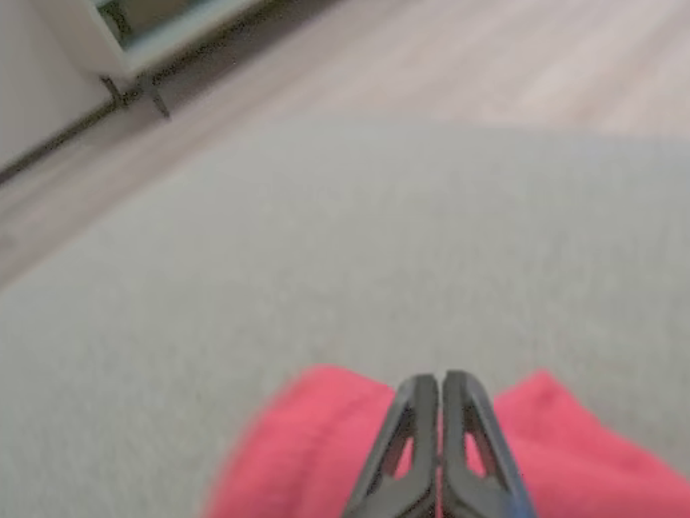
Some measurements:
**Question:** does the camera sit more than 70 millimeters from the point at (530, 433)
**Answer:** yes

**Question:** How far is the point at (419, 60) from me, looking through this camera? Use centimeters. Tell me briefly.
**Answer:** From the viewpoint of this photo, the point at (419, 60) is 154.6 centimeters away.

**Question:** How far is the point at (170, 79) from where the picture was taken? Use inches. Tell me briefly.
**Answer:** The point at (170, 79) is at a depth of 87.8 inches.

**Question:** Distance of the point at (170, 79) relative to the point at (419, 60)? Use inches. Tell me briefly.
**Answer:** Going straight from the point at (419, 60) to the point at (170, 79) covers 39.2 inches.

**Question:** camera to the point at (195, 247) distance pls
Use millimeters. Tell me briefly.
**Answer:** Measured from the camera, the point at (195, 247) is 373 millimeters away.

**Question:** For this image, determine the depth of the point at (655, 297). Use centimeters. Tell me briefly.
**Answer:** Looking through the camera, the point at (655, 297) is about 19.9 centimeters away.

